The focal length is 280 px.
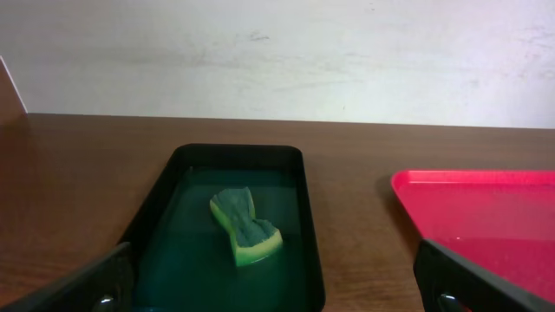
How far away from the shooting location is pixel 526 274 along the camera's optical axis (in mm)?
288

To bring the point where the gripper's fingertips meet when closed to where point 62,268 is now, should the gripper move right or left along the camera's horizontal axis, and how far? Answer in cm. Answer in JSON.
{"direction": "left", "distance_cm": 21.4}

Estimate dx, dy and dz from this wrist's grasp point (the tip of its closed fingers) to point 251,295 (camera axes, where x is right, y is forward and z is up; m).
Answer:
(-0.024, 0.165, -0.095)

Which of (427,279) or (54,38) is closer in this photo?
(427,279)

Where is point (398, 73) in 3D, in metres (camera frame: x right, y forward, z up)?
(0.237, 0.553, 0.165)

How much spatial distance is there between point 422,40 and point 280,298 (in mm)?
512

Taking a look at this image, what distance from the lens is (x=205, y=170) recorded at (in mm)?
435

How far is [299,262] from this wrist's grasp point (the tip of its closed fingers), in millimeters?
215

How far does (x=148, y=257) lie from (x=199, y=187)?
0.409 feet

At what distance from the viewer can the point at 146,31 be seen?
509 mm

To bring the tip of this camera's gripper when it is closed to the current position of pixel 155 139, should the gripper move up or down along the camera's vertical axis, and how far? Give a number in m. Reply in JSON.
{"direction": "up", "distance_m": 0.066}

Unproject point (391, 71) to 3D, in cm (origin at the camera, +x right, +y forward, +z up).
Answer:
(22.2, 55.1, 16.8)

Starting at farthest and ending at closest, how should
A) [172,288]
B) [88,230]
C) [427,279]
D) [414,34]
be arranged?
[414,34] > [88,230] > [172,288] > [427,279]

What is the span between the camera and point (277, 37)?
0.514 metres

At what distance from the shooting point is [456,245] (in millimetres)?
319

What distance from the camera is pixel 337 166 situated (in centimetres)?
45.5

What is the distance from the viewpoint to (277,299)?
0.258 meters

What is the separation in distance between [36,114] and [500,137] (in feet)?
3.195

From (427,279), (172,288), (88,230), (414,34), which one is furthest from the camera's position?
(414,34)

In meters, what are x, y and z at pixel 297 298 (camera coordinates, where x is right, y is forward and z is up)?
(0.017, 0.260, -0.132)

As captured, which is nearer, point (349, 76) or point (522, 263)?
point (522, 263)

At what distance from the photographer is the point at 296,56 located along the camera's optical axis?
53.2cm

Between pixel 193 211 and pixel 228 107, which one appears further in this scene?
pixel 228 107

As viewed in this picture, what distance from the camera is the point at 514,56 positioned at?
542mm

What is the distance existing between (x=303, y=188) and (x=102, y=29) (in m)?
0.469

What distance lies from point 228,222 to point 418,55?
0.474m

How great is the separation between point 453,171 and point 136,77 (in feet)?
1.938
